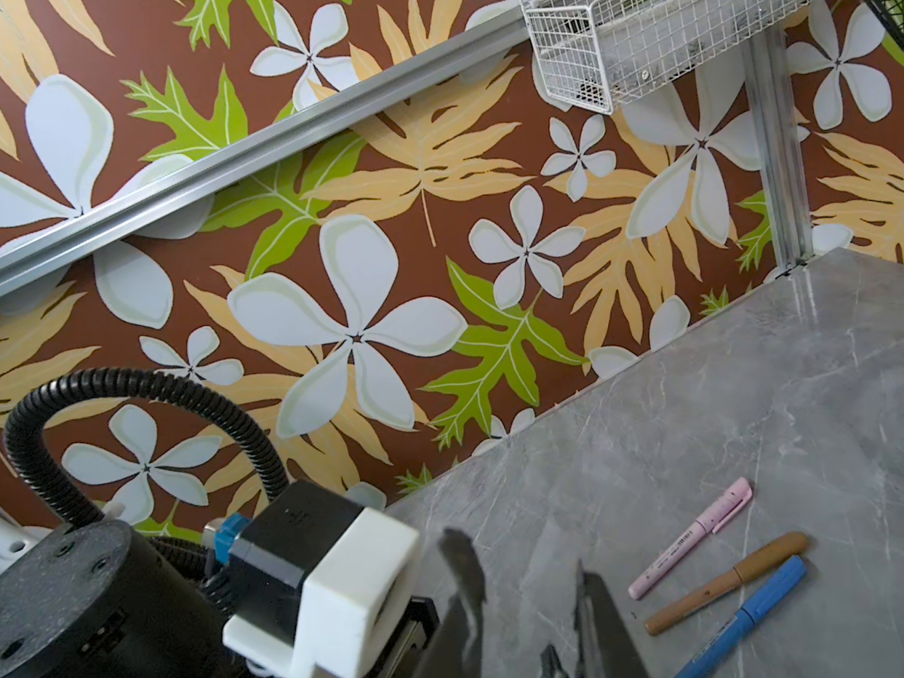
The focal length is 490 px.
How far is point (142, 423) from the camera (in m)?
0.55
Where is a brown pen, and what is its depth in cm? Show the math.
Pixel: (790, 544)
Edge pixels: (645, 628), (805, 535)
Size in pixels = √((805 − 645)² + (628 − 535)²) = 185 px
Physical size ≈ 13.8 cm
Distance from the camera = focal length × physical size ÷ size in pixels = 490 × 13.8 ÷ 185 = 36.6 cm
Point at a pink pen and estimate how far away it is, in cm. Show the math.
Pixel: (723, 511)
Edge pixels: (631, 597), (750, 484)
Size in pixels = √((750 − 631)² + (597 − 484)²) = 164 px
Physical size ≈ 13.6 cm
Distance from the camera = focal length × physical size ÷ size in pixels = 490 × 13.6 ÷ 164 = 40.6 cm
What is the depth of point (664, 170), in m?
0.65
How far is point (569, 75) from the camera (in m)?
0.48
